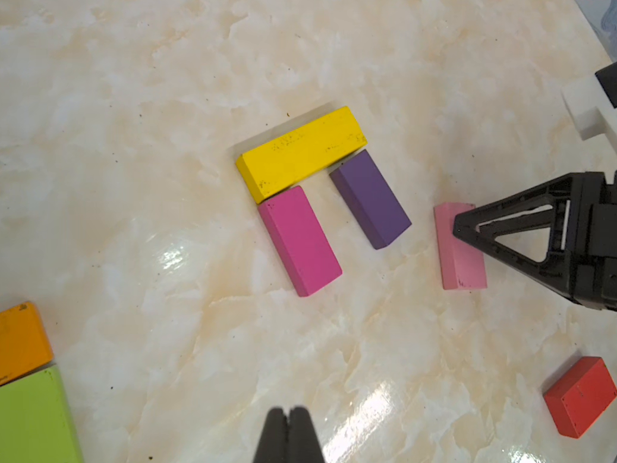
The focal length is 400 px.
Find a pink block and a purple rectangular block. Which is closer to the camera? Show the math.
Pink block: at (285, 211), depth: about 24.4 cm
Purple rectangular block: at (361, 183), depth: about 27.1 cm
Depths: 24.4 < 27.1
Closer: pink block
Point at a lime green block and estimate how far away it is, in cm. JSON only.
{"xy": [31, 436], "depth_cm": 17.2}
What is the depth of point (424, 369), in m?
0.271
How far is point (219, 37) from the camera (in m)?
0.275
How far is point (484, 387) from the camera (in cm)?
28.6
